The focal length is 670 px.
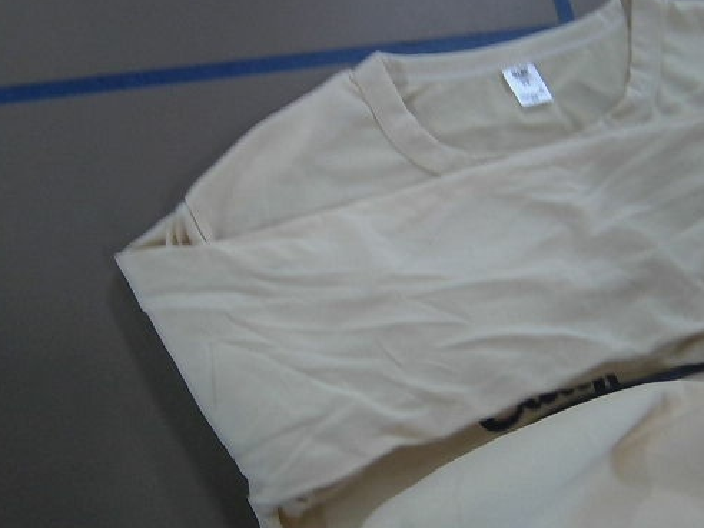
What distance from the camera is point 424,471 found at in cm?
33.0

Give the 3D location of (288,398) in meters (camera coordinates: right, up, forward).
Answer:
(-0.030, -0.064, 0.316)

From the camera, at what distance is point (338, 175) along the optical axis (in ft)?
1.19

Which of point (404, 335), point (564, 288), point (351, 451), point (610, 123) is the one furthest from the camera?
point (610, 123)

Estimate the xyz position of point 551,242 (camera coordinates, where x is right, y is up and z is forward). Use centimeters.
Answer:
(10.9, 1.2, 36.7)

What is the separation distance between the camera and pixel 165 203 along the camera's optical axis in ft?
1.16

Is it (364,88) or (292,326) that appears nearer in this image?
(292,326)

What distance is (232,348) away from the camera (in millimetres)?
321

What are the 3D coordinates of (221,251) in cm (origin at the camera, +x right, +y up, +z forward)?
(-6.6, 0.6, 33.2)

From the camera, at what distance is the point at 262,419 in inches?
12.25

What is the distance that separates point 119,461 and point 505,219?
23.6 centimetres

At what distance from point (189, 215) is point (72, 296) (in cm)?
7.4

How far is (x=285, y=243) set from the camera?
1.118ft

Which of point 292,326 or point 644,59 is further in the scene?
point 644,59

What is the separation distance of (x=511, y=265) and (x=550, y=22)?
0.15 metres

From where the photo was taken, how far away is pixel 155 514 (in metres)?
0.32

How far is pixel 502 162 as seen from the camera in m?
0.37

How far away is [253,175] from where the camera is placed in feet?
1.16

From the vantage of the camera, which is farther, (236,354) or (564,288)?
(564,288)

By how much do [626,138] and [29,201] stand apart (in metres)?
0.33

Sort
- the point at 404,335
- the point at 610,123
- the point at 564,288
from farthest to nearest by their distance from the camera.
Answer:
1. the point at 610,123
2. the point at 564,288
3. the point at 404,335

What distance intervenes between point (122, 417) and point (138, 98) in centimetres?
17.3

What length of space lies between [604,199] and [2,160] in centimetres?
33.1
